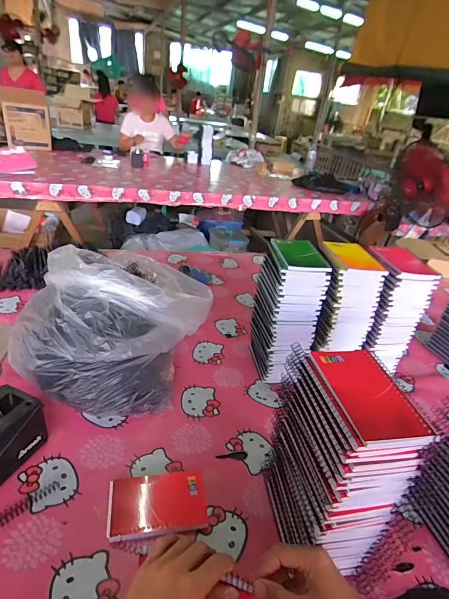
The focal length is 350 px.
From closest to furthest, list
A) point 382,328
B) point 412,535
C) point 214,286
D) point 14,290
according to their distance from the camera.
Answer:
point 412,535 < point 382,328 < point 14,290 < point 214,286

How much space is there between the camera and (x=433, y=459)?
1.707ft

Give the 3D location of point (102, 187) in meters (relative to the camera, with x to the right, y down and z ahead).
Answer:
(-0.703, -0.649, 2.040)

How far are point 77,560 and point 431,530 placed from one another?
19.77 inches

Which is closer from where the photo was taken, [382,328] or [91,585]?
[91,585]

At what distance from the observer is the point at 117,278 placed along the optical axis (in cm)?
62.3

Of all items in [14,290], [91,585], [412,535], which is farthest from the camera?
[14,290]

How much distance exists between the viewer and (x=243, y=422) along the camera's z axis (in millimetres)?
664

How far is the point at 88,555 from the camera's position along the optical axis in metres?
0.449

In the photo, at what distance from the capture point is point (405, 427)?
1.120 feet

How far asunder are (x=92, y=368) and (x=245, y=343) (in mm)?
393

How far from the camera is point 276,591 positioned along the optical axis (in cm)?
35.7

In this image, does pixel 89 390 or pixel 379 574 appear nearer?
pixel 379 574

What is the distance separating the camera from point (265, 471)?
1.902ft

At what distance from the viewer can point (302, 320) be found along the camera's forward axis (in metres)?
0.681

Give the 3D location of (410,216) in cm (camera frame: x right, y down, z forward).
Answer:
(116.8, -52.1, 222.3)

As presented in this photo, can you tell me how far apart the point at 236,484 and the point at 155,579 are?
24.2cm

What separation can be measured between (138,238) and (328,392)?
2.298 metres

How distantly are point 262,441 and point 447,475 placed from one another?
0.281m

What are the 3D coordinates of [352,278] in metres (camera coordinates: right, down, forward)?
(0.250, -0.041, 0.691)

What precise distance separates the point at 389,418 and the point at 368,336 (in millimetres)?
416

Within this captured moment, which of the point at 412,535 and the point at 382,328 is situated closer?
the point at 412,535

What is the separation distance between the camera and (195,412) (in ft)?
2.206
